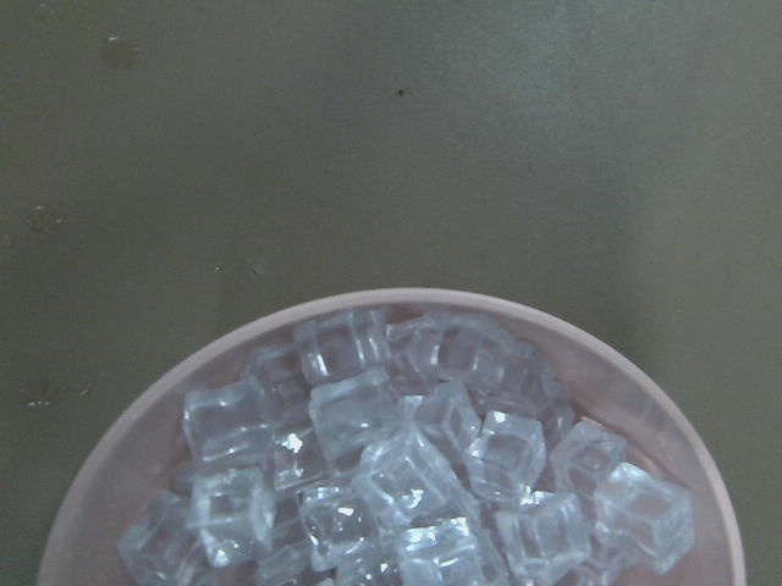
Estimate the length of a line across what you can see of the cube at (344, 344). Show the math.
True size ≈ 3.0 cm
Endpoints: (301, 356), (386, 333)
Apparent size = sqrt((386 - 301)^2 + (356 - 333)^2) = 88 px
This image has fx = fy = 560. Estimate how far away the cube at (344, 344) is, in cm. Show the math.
Depth = focal length * true size / apparent size = 560 * 3.0 / 88 = 19.1 cm
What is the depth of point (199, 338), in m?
0.242
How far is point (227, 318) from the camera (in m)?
0.242
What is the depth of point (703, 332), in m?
0.258
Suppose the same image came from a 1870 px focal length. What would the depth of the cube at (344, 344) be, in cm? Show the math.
Depth = focal length * true size / apparent size = 1870 * 3.0 / 88 = 63.8 cm
